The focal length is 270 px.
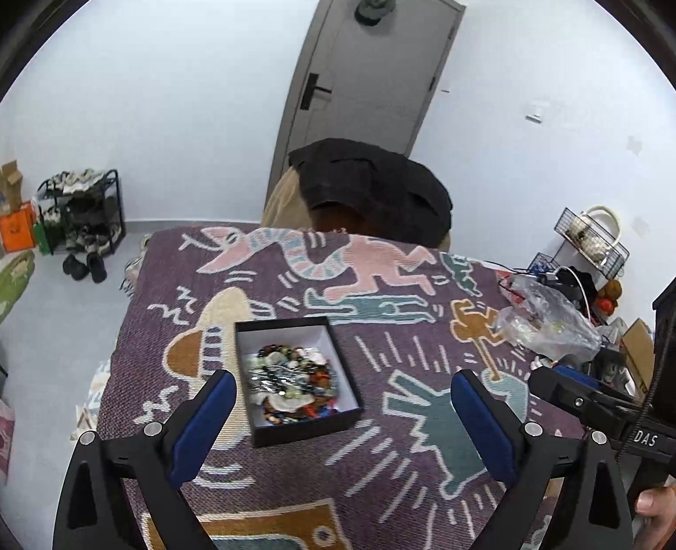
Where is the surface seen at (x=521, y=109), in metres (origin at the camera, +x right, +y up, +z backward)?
(0.830, 0.782, -0.857)

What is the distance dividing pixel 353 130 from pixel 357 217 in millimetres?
1108

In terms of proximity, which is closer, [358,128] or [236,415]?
[236,415]

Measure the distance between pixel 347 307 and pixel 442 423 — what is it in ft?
0.701

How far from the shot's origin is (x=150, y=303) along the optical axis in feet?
0.968

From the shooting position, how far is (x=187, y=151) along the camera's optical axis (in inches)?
51.08

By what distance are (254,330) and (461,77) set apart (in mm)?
1745

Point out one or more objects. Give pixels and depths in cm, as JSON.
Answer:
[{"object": "black garment", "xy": [375, 186], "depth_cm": 67.9}]

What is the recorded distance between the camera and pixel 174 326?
28.7cm

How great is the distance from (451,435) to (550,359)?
0.321 m

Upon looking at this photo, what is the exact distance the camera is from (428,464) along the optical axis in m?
0.233

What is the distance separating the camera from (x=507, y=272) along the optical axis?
2.279 feet

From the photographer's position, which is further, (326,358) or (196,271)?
(196,271)

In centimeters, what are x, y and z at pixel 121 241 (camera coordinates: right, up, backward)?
(-145.4, 25.7, -137.6)

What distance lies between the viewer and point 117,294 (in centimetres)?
107.9

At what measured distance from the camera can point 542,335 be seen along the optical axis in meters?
0.391

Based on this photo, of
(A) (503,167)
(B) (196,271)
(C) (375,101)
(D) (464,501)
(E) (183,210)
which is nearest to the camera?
(D) (464,501)

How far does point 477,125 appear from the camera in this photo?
1130mm
